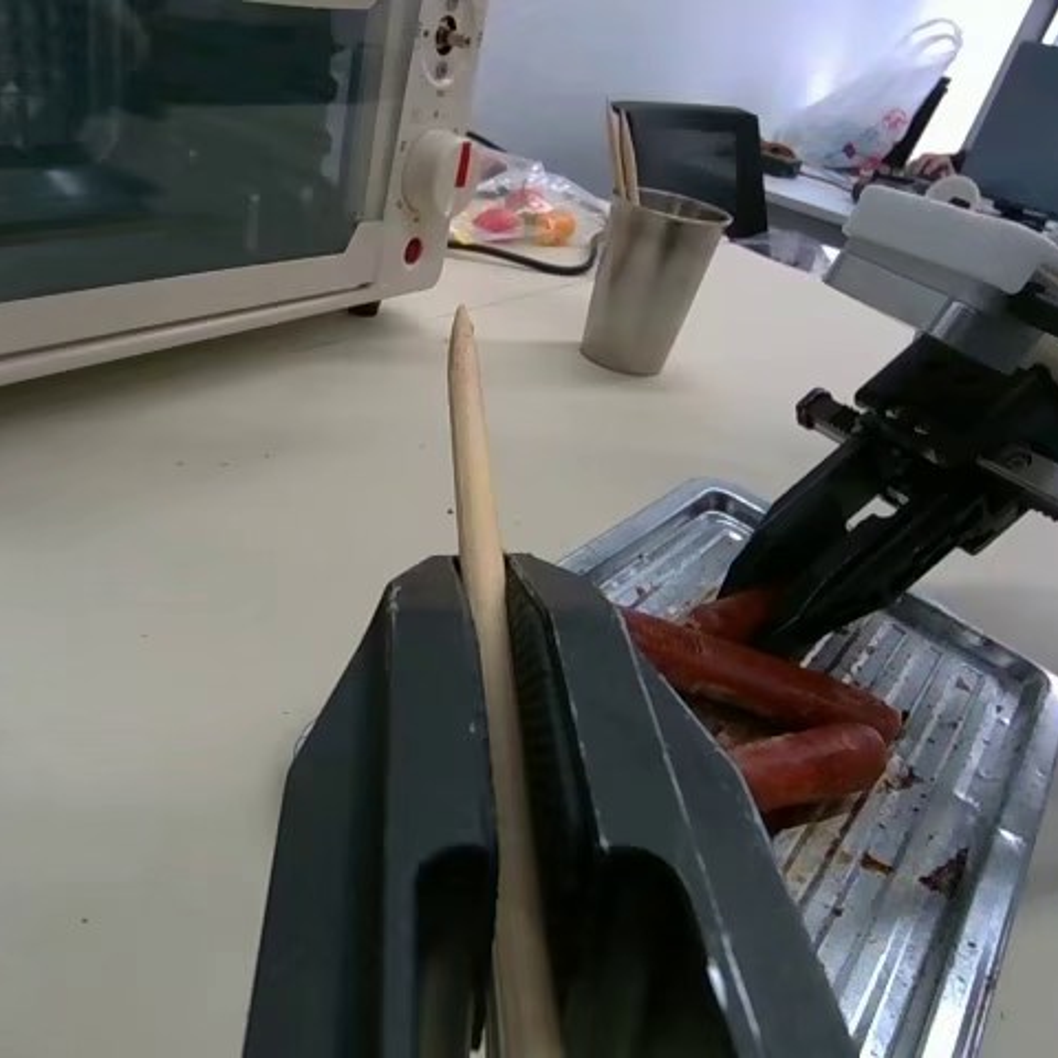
Swinging the camera to the right, is the reddish-brown sausage lost from view earlier or later than the middle of the current shot?
later
With view-space z negative in front of the camera, would the cup or the reddish-brown sausage have a z of greater magnitude? Answer the reddish-brown sausage or the cup.
the cup
Suppose I mirror this picture across its horizontal axis. Would the reddish-brown sausage then appear on the left or right?
right
Assuming they are the same real size, which would fill more of this camera's frame, the cup or the reddish-brown sausage?
the reddish-brown sausage
